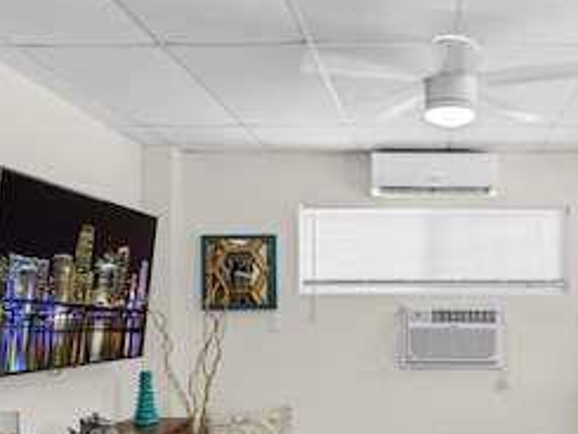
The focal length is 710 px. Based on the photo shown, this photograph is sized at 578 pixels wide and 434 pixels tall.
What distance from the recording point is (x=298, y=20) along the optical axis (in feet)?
9.81

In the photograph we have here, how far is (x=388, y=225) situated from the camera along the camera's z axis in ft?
16.8

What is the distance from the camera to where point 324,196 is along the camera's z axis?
522 cm

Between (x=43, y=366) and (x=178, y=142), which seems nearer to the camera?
(x=43, y=366)

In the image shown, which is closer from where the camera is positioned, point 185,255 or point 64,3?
point 64,3

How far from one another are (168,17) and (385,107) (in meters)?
1.36

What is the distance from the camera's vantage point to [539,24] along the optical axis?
2.80m

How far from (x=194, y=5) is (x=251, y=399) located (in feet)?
9.93

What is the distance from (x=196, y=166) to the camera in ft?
18.0

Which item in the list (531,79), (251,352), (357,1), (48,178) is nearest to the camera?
(357,1)

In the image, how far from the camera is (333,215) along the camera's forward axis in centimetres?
522

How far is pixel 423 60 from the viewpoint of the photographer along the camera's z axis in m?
3.26

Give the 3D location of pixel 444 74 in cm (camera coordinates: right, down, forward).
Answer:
(72, -64, 325)

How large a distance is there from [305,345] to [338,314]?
0.32 metres

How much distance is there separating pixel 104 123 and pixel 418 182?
198 cm

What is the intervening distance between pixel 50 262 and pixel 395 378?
7.80ft

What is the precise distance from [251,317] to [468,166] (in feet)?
6.14

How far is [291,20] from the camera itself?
300 centimetres

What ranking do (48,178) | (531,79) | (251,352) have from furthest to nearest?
(251,352), (48,178), (531,79)

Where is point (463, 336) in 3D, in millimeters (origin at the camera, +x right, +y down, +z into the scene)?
(1218, 828, 4803)

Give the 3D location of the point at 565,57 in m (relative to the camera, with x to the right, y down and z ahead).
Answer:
(1.24, -0.72, 3.12)

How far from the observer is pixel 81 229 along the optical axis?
3.95m

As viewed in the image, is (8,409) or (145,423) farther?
(145,423)
